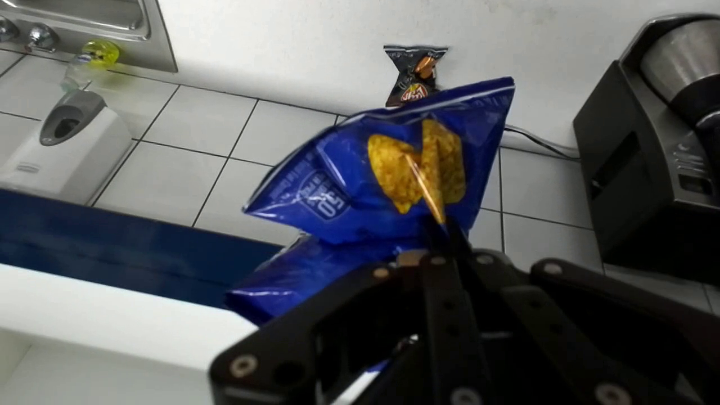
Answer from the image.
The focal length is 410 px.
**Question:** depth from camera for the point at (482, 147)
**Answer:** 15.9 cm

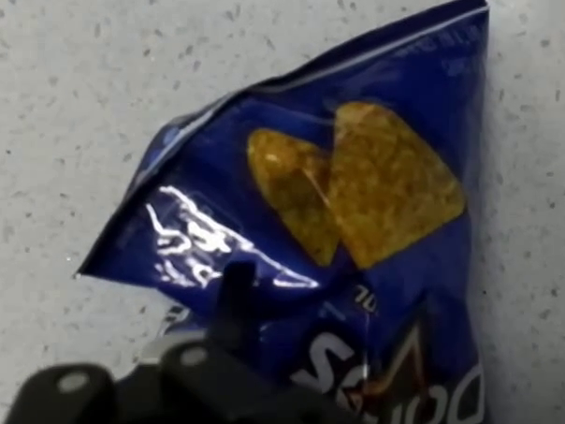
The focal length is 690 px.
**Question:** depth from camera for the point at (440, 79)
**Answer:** 17.6 cm

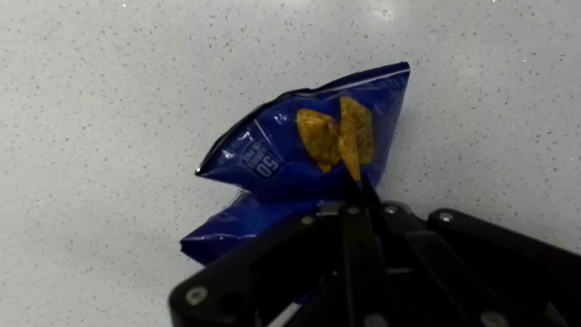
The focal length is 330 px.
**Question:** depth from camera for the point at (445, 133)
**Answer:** 27.2 cm

